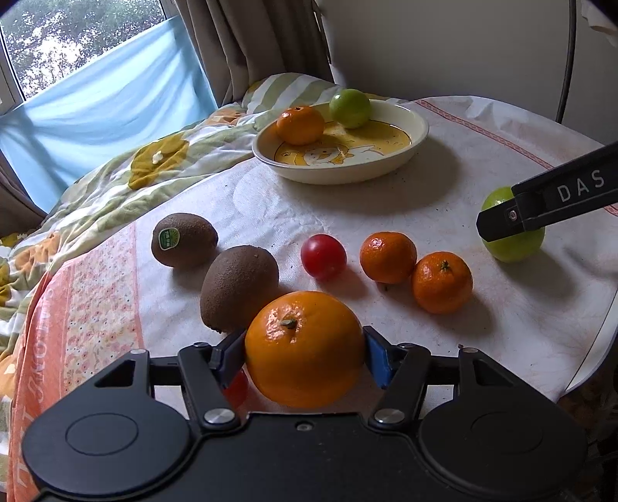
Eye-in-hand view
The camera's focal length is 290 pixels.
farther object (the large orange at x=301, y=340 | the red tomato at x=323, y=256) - The red tomato.
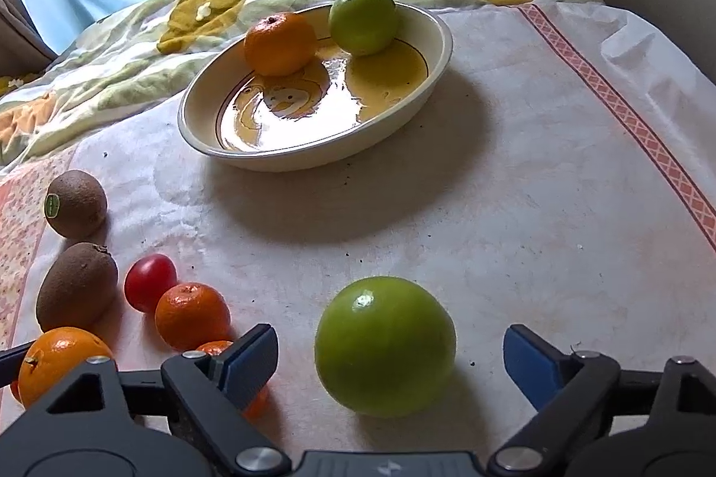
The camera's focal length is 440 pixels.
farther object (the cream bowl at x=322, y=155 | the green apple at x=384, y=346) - The cream bowl.
